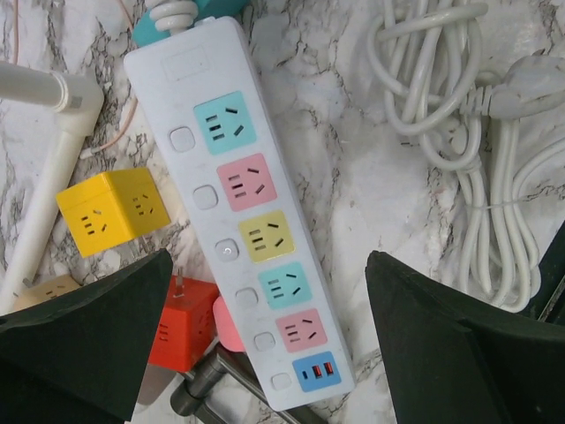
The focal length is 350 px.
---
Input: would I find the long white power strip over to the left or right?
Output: Left
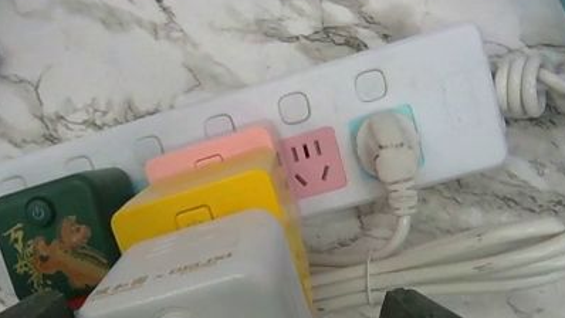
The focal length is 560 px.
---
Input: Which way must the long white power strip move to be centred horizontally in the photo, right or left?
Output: Left
